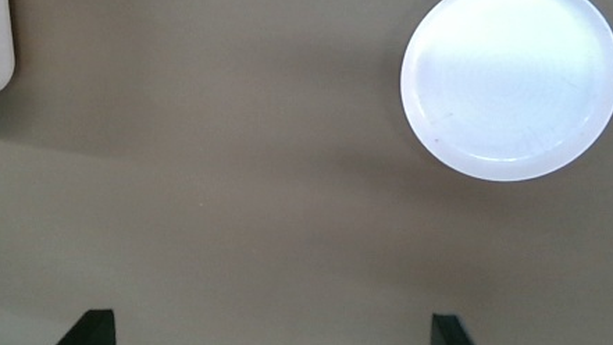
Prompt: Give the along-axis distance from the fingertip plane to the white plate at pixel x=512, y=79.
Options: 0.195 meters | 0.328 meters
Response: 0.328 meters

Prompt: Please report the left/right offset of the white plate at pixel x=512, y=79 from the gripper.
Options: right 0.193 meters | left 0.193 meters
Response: right 0.193 meters

